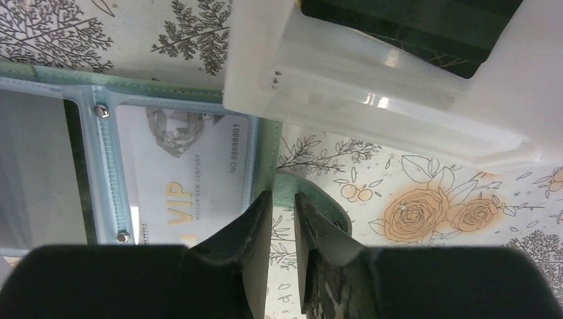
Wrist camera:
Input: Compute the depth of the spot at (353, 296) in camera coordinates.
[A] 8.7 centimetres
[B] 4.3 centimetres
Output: [B]
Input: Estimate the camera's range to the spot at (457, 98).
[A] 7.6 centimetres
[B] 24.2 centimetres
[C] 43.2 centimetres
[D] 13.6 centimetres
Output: [D]
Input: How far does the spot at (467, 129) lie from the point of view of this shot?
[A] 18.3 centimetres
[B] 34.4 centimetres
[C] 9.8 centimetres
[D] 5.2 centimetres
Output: [C]
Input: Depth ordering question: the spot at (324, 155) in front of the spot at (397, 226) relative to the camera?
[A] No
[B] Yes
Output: [B]
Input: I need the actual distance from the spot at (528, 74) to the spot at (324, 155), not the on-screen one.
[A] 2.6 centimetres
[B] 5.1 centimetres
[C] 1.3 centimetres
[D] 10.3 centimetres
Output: [D]
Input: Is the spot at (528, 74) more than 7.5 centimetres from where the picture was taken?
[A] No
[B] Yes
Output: [B]
